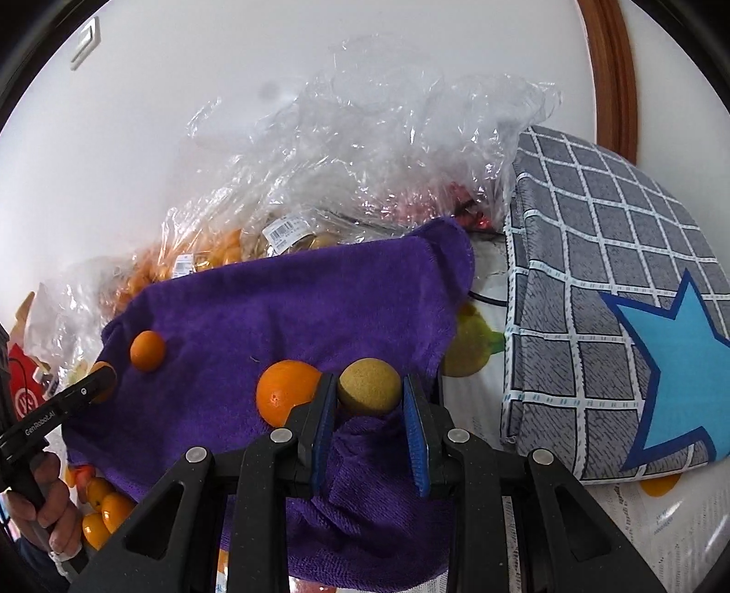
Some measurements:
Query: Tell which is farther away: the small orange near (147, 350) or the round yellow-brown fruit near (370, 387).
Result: the small orange
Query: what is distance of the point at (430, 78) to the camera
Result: 6.2 inches
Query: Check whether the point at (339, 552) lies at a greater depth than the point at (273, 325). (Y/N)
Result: N
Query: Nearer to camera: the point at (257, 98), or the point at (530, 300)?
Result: the point at (530, 300)
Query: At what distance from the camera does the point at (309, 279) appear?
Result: 9.0 inches
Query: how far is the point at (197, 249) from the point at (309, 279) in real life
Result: 7.3 inches
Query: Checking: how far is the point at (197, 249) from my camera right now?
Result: 12.0 inches
